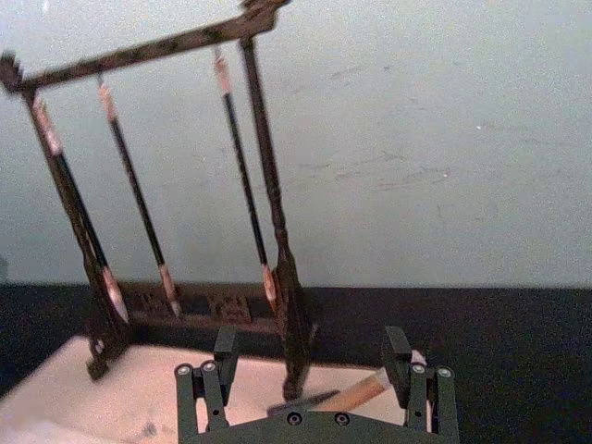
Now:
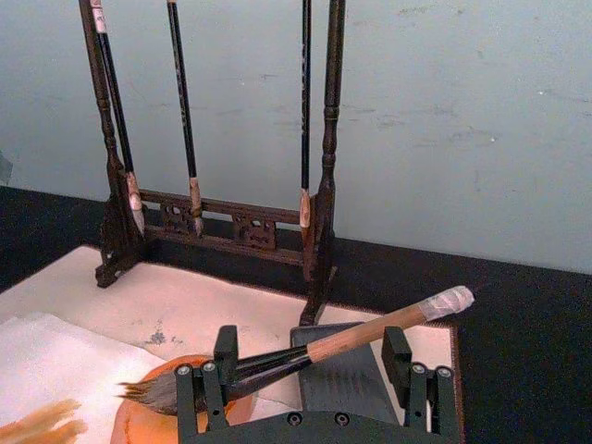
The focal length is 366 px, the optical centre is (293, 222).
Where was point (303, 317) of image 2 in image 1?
[287, 387]
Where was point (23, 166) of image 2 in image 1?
[16, 261]
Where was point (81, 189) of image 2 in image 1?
[73, 274]
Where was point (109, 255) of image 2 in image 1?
[98, 348]
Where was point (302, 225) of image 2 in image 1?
[270, 297]
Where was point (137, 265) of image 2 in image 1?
[127, 350]
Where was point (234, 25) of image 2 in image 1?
[185, 108]
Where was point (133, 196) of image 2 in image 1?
[112, 289]
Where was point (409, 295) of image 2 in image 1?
hidden
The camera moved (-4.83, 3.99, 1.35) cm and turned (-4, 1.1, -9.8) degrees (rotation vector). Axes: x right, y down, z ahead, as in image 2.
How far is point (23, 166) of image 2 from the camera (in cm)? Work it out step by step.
Same point in image 1: (16, 261)
Lens distortion: small
With the camera's turn undone = (16, 261) rotated by (4, -1.1, 9.8) degrees = (4, 187)
Parallax in y = 187 - 166 = 21 px
Pixels from centre = 187 - 222 = -35 px
Depth = (focal length * move down - pixels from centre * move ahead) / parallax = (366 * 3.99 - (-35) * 1.35) / 21 = (1460.34 - (-47.25)) / 21 = 1507.59 / 21 = 71.8 cm
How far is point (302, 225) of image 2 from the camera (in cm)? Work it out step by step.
Same point in image 1: (270, 297)
Lens distortion: small
With the camera's turn undone = (270, 297) rotated by (4, -1.1, 9.8) degrees = (253, 265)
Parallax in x = 253 - 302 = -49 px
Pixels from centre = 253 - 293 = -40 px
Depth = (focal length * move right - pixels from centre * move ahead) / parallax = (366 * (-4.83) - (-40) * 1.35) / (-49) = (-1767.78 - (-54)) / (-49) = -1713.78 / (-49) = 35.0 cm
